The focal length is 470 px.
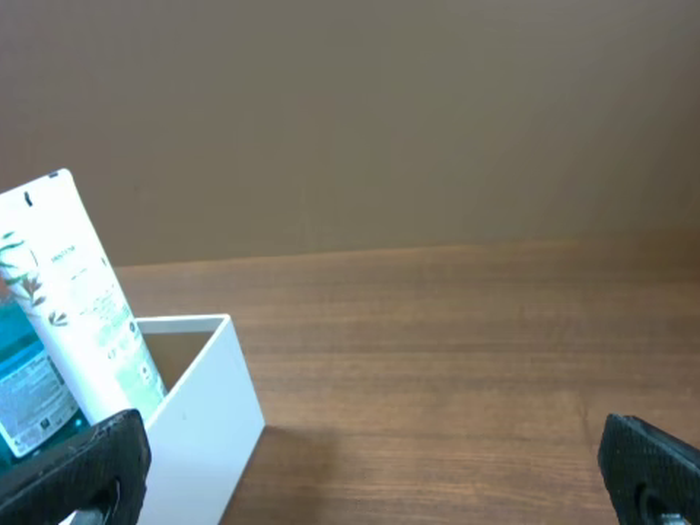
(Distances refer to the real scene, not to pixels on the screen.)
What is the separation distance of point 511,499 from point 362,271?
1.139 ft

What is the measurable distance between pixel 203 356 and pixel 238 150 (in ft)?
1.250

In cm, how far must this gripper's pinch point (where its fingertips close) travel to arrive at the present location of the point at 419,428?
26.7

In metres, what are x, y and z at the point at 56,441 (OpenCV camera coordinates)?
(-0.202, 0.124, 0.341)

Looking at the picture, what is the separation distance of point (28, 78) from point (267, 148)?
0.316m

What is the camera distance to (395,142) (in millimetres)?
566

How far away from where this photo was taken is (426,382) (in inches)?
15.23

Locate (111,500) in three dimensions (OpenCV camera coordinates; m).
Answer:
(-0.041, 0.042, 0.086)

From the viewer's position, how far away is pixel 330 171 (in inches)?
23.68

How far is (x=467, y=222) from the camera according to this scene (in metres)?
0.596

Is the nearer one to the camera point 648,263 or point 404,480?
point 404,480

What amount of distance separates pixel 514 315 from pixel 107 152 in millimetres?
560

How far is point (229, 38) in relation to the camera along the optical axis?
0.549 metres

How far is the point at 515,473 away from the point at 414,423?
0.080 m

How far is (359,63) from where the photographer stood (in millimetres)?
533

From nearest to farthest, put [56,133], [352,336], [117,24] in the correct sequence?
1. [352,336]
2. [117,24]
3. [56,133]

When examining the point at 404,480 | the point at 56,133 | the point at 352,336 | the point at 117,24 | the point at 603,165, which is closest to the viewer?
the point at 404,480

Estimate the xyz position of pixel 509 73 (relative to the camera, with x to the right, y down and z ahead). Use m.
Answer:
(0.175, -0.207, 0.504)

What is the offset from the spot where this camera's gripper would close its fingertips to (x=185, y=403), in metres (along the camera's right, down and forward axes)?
(-0.099, 0.044, 0.178)

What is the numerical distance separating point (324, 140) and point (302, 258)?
0.165m

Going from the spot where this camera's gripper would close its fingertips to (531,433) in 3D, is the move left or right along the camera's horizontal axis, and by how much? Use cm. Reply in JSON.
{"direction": "right", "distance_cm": 11.9}

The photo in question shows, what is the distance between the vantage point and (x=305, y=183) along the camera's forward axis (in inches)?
24.24

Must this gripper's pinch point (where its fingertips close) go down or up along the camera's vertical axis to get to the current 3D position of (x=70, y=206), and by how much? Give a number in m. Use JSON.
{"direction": "up", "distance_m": 0.068}

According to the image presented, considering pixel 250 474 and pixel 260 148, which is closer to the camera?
pixel 250 474

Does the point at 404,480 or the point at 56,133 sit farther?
the point at 56,133

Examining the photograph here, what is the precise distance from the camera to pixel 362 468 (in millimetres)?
319

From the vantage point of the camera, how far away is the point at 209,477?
29.1cm
